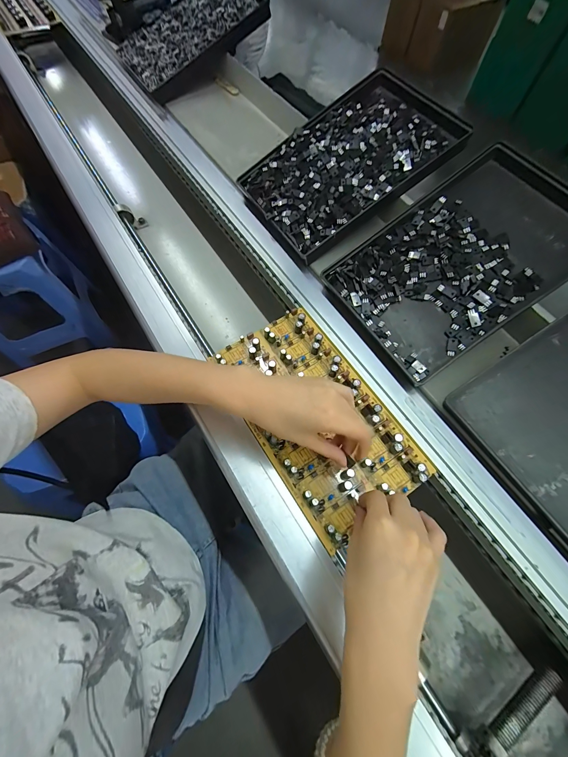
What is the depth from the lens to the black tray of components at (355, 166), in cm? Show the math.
Edges: (264, 225), (432, 100)
Physical size across the line of sight ≈ 31.1 cm
Apparent size = sqrt((432 - 264)^2 + (225 - 100)^2) = 209 px
Focal length ≈ 300 px
Distance = focal length * physical size / apparent size = 300 * 31.1 / 209 = 44.6 cm
